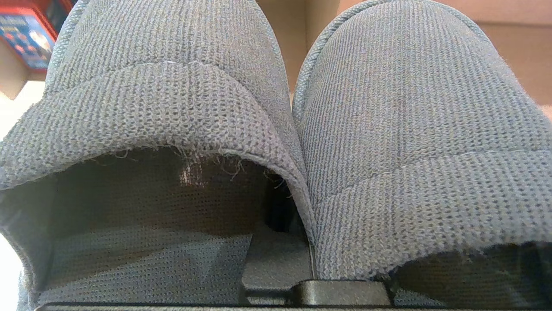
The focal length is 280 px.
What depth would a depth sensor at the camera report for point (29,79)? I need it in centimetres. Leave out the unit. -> 72.8
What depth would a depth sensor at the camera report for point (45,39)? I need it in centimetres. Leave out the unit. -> 66.9
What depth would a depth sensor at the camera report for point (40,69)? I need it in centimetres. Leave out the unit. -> 73.8
